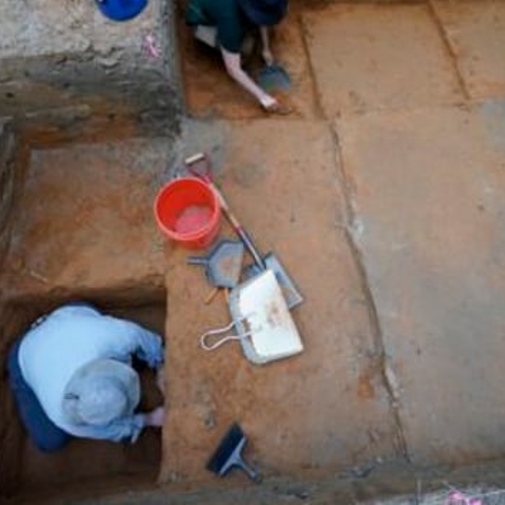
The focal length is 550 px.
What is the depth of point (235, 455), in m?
2.07
